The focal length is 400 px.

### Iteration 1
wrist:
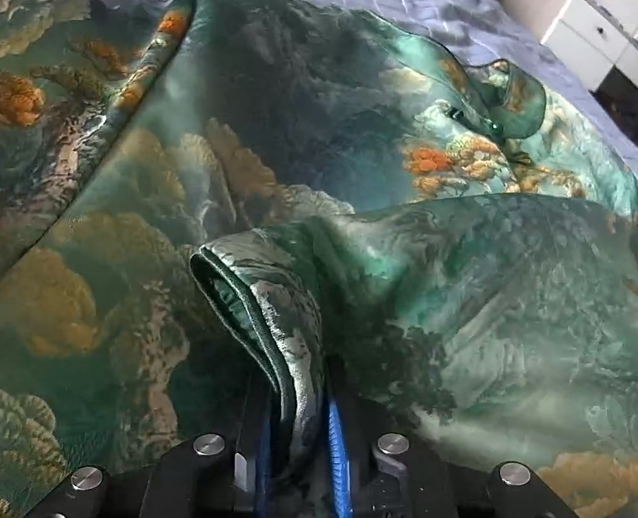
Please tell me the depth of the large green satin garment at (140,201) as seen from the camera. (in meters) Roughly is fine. 0.10m
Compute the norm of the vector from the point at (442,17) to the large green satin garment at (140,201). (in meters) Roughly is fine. 0.55m
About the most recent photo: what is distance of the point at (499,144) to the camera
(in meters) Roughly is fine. 0.21m
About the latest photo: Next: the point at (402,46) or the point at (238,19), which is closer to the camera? the point at (238,19)

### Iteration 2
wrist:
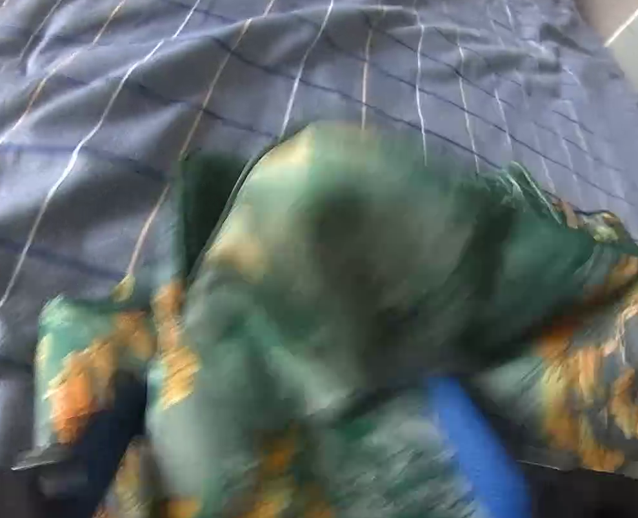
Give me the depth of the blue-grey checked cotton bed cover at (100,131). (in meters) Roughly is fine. 0.16m

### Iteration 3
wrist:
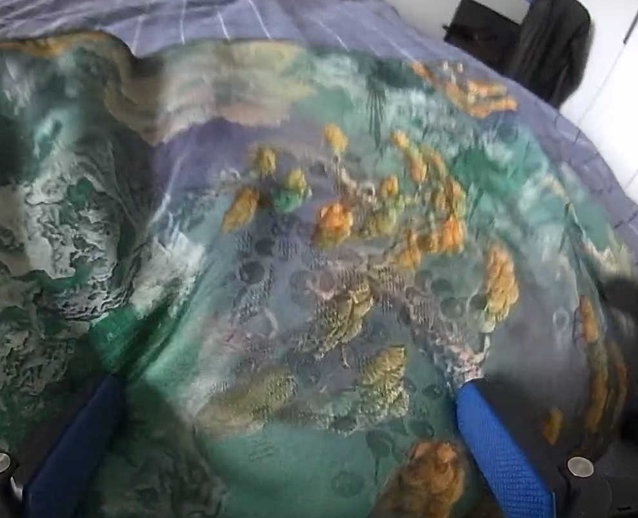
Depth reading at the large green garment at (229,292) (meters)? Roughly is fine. 0.10m
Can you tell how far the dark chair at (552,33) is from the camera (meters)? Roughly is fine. 1.38m
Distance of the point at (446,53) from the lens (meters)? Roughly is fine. 0.56m
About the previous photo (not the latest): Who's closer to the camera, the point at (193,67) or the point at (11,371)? the point at (11,371)
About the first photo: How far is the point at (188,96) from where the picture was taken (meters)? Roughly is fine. 0.13m
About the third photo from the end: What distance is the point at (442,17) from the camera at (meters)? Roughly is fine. 0.47m
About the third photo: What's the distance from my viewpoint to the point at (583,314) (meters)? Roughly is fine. 0.13m
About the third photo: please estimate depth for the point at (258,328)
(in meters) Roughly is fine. 0.10m
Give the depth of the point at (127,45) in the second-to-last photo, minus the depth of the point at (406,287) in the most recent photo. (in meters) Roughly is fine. 0.06m
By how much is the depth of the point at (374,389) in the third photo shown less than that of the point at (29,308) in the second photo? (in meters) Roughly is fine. 0.02m
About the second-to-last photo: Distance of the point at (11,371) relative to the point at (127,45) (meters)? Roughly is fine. 0.18m
